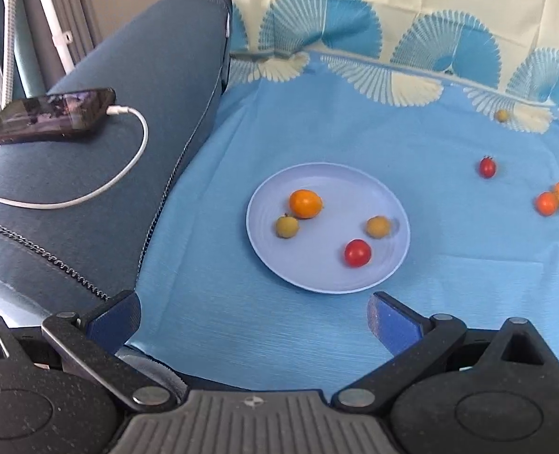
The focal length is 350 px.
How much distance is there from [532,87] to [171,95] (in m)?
0.763

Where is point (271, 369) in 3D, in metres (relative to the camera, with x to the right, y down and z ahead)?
(-0.006, 0.134, 0.310)

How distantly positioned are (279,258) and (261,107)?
0.291 m

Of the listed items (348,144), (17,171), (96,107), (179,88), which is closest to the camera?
(17,171)

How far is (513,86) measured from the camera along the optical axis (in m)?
0.610

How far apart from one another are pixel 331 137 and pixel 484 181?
0.253 metres

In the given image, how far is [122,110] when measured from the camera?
293 mm

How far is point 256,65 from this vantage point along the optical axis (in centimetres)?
62.8

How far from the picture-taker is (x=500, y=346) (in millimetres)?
74

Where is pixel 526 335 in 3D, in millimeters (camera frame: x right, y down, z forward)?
(71, 31, 77)

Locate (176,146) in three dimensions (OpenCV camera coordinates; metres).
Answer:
(-0.128, -0.101, 0.416)

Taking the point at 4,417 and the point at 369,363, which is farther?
the point at 369,363

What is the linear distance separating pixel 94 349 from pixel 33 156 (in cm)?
28.1

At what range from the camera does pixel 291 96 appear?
57.5 cm

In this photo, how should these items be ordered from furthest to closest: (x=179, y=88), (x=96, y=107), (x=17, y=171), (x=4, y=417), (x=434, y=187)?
(x=434, y=187)
(x=179, y=88)
(x=96, y=107)
(x=17, y=171)
(x=4, y=417)

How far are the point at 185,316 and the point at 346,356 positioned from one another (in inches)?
6.34

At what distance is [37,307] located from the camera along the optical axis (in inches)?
8.52

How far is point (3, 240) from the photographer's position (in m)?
0.209

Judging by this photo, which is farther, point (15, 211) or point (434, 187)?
point (434, 187)

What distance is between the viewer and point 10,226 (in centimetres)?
21.7

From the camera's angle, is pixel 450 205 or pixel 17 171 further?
pixel 450 205

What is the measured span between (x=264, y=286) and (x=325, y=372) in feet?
0.353

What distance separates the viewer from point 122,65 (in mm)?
373
